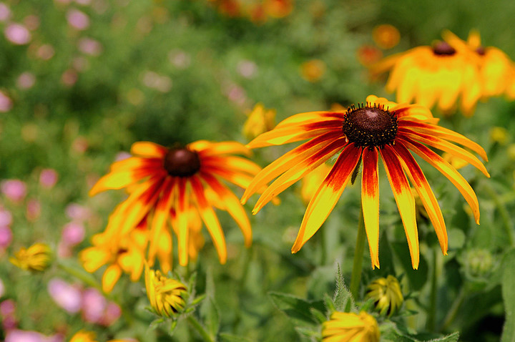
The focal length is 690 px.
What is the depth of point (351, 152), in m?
0.268
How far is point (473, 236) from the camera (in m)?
0.349
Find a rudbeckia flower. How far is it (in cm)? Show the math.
Pixel: (366, 147)
Opposite edges: (248, 144), (488, 174)
Apparent size = sqrt((488 - 248)^2 + (174 - 144)^2) = 242 px
Real size ≈ 9.3 cm
Depth = focal length * real size / apparent size = 690 * 9.3 / 242 = 26.5 cm
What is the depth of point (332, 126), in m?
0.281
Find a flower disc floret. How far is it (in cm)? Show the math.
Pixel: (370, 126)
Opposite edges: (343, 122), (396, 129)
Apparent size = sqrt((396 - 343)^2 + (129 - 122)^2) = 53 px
Real size ≈ 2.1 cm
Depth = focal length * real size / apparent size = 690 * 2.1 / 53 = 27.3 cm
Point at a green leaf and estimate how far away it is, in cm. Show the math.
Pixel: (297, 308)
Opposite edges: (268, 295), (317, 321)
Apparent size = sqrt((317 - 268)^2 + (321 - 295)^2) = 55 px
Real size ≈ 2.4 cm
Depth = focal length * real size / apparent size = 690 * 2.4 / 55 = 30.1 cm
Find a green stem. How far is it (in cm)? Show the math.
Pixel: (358, 257)
Opposite edges: (354, 299), (362, 209)
Apparent size = sqrt((362 - 354)^2 + (299 - 209)^2) = 90 px
Real size ≈ 3.5 cm
Depth = focal length * real size / apparent size = 690 * 3.5 / 90 = 26.8 cm
